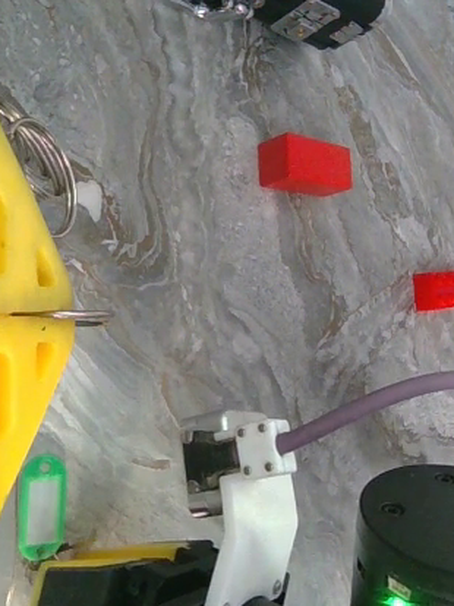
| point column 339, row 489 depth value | 40.7 cm |
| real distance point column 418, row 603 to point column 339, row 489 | 27.3 cm |
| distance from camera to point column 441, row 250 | 50.5 cm |
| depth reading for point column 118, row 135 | 32.1 cm |
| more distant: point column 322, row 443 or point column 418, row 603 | point column 322, row 443 |
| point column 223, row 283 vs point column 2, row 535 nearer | point column 2, row 535 |
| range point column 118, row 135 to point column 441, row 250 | 31.6 cm |
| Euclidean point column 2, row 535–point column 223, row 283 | 18.1 cm |
